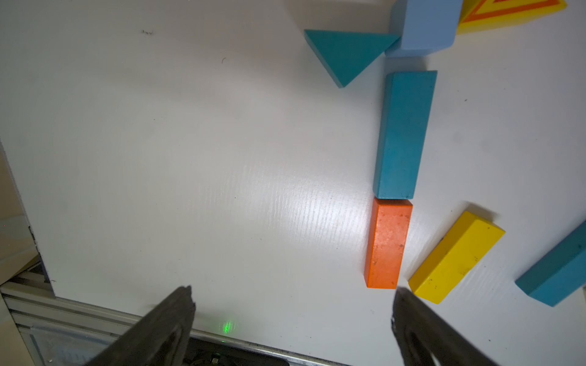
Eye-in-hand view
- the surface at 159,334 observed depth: 7.2 centimeters
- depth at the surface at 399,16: 12.4 centimeters
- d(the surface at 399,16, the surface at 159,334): 19.0 centimeters
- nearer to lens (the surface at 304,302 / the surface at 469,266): the surface at 469,266
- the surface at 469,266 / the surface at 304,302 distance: 16.9 centimeters
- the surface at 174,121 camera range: 18.1 centimeters
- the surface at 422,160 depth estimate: 17.3 centimeters
